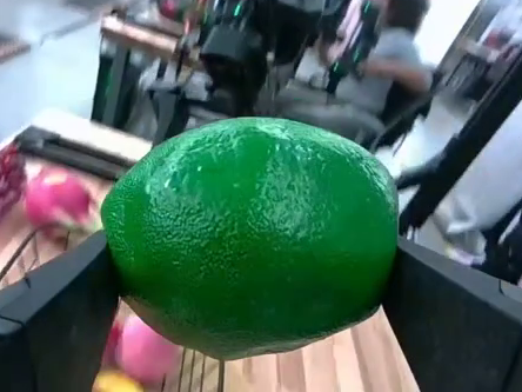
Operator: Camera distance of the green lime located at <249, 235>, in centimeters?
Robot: The depth is 7.9 cm.
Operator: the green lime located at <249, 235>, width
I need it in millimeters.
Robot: About 69 mm.
